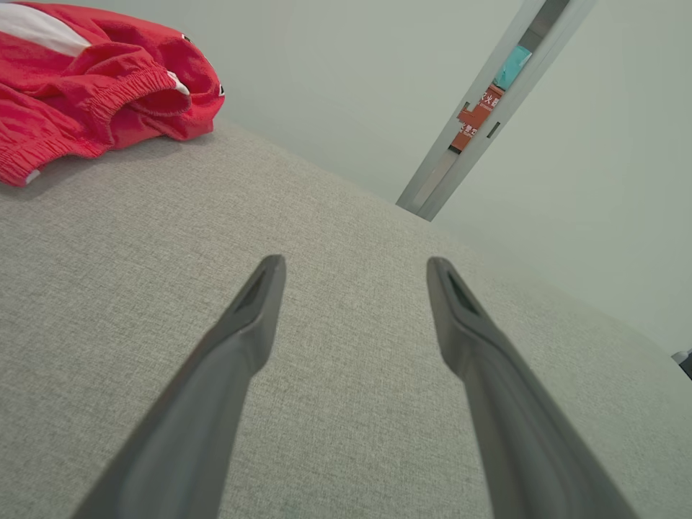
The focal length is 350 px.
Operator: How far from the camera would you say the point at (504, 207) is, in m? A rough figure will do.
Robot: Around 0.79 m.
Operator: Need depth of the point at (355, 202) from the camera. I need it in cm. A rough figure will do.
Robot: 42 cm or so.
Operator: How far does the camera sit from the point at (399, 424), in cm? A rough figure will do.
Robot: Looks like 23 cm.
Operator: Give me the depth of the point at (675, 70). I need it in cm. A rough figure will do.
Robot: It's about 61 cm away.
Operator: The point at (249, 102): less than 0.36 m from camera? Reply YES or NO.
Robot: NO
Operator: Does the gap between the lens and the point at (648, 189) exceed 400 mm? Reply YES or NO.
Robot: YES
